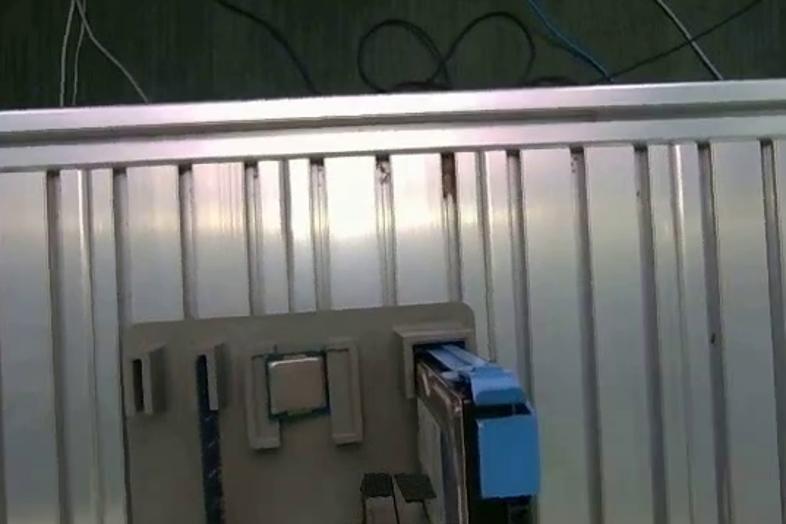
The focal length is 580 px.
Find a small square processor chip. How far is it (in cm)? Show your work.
Location: (297, 387)
Endpoints: (294, 356), (299, 415)
Span in pixels = sqrt((299 - 294)^2 + (415 - 356)^2) = 59 px
Real span: about 3.4 cm
Depth = focal length * real span / span in pixels = 580 * 3.4 / 59 = 33.4 cm
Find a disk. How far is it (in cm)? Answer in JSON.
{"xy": [491, 433], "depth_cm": 19.1}
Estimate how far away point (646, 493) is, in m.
0.352
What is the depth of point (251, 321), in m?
0.342
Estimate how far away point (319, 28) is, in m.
1.210
